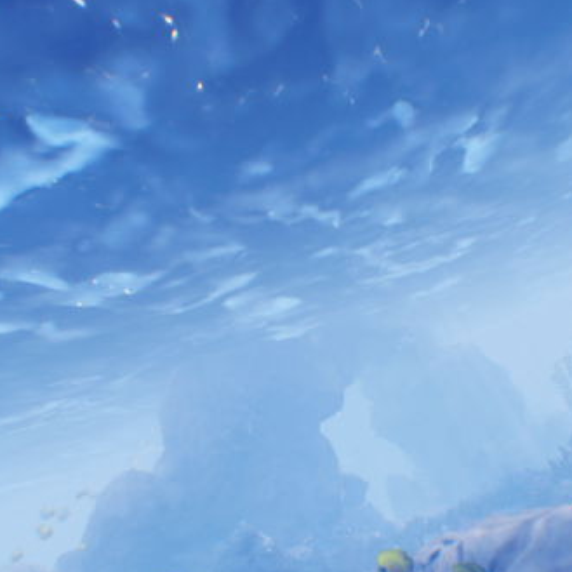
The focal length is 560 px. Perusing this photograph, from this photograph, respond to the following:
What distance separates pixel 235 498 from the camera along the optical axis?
24090 mm

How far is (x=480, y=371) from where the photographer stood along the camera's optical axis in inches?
1482

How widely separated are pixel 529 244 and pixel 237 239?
19.1m

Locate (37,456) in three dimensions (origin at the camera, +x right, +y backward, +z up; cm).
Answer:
(-1608, -3736, -1143)

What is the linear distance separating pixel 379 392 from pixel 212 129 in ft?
105

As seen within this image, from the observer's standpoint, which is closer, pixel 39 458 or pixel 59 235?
pixel 59 235

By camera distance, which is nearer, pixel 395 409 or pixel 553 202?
pixel 553 202

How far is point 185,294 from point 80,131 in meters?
9.07

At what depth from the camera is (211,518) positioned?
23.0 metres

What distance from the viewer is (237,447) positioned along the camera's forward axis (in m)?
25.0

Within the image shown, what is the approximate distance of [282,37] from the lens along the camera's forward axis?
9.31 metres

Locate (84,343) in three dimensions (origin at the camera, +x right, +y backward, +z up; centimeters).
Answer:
(-669, -1961, -209)

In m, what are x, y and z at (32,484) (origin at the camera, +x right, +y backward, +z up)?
(-22.05, -49.86, -17.76)

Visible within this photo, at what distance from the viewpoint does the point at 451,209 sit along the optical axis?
1939 centimetres

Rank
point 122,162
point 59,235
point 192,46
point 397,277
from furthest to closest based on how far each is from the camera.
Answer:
point 397,277, point 59,235, point 122,162, point 192,46

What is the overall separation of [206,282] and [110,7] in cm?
1075

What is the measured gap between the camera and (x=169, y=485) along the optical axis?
2259 cm

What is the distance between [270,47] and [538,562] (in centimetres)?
892

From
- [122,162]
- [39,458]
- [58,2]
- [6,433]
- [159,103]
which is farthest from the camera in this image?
[39,458]

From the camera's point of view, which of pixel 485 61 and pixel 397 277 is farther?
pixel 397 277

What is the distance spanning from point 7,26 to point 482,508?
22.2m

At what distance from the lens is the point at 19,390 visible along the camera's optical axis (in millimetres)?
22189

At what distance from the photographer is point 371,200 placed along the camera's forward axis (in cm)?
1638
